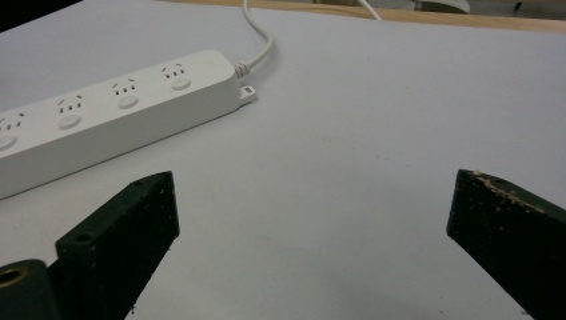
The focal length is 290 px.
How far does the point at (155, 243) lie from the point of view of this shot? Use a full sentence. From where the picture was taken, the point at (155, 243) is about 8.0 centimetres away.
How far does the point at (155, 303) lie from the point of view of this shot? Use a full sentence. From where the picture was taken, the point at (155, 303) is about 14.2 centimetres away.
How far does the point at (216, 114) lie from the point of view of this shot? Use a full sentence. From where the picture was taken, the point at (216, 114) is about 24.3 centimetres away.
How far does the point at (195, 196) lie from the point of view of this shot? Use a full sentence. From where the picture was taken, the point at (195, 196) is about 18.8 centimetres away.
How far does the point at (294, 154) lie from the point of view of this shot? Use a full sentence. From where the picture was taken, the point at (294, 154) is about 20.8 centimetres away.
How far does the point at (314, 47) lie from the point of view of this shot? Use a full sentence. From where the picture was taken, the point at (314, 47) is about 32.6 centimetres away.
